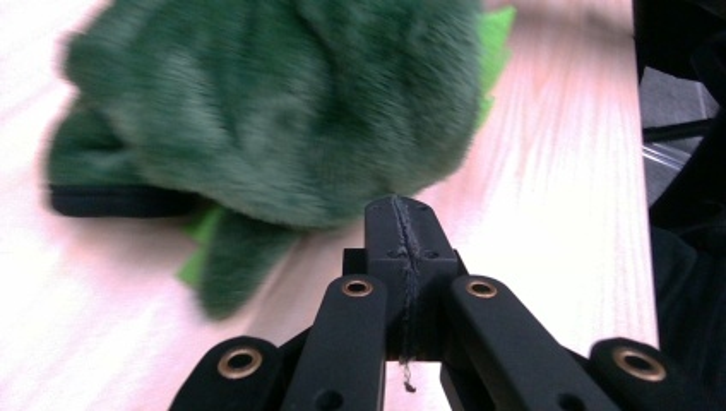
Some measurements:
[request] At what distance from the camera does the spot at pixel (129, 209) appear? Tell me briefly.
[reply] 133 mm from the camera.
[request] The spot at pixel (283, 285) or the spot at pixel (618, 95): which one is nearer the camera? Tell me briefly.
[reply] The spot at pixel (283, 285), I think.
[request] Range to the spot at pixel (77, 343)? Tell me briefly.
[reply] It's 118 mm away.
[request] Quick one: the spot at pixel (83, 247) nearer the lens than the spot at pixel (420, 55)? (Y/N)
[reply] N
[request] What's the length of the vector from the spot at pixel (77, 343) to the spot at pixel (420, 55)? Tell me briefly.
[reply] My estimate is 137 mm.
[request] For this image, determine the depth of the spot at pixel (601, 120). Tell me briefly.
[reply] It's 222 mm away.
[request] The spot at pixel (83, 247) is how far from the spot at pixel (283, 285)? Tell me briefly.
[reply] 73 mm or so.
